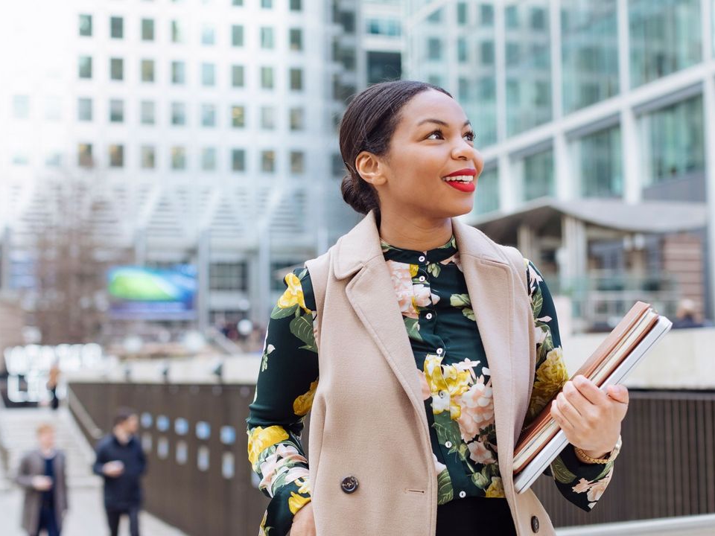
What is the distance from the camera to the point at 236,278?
62.3 m

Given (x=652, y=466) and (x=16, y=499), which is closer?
(x=652, y=466)

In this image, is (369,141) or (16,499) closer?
(369,141)

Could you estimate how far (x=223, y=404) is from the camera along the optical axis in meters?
13.8

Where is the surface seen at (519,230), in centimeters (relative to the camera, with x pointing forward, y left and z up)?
(2959, -450, 105)

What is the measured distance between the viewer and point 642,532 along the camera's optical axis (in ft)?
10.2

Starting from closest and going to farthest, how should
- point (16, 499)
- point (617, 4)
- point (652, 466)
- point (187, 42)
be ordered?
point (652, 466) < point (16, 499) < point (617, 4) < point (187, 42)

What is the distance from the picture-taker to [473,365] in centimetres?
194

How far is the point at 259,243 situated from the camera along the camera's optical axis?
58.9m

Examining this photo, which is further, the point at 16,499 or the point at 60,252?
the point at 60,252

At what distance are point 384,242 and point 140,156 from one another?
59849mm

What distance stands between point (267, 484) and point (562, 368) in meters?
0.61

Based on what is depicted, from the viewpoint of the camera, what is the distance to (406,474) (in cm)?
186

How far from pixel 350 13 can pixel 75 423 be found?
16.0 metres

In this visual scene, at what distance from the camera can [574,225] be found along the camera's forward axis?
89.1 feet

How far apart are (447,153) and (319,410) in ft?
1.73

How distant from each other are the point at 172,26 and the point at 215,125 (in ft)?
21.2

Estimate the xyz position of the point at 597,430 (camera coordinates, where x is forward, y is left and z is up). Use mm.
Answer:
(1776, -402, -273)

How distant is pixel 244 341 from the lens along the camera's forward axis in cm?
3845

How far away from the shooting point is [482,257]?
79.6 inches

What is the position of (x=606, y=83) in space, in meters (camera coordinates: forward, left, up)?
(36.30, -8.53, 6.31)

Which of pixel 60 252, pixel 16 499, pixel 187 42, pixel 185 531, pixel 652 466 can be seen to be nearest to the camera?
pixel 652 466

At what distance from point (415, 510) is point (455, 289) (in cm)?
43
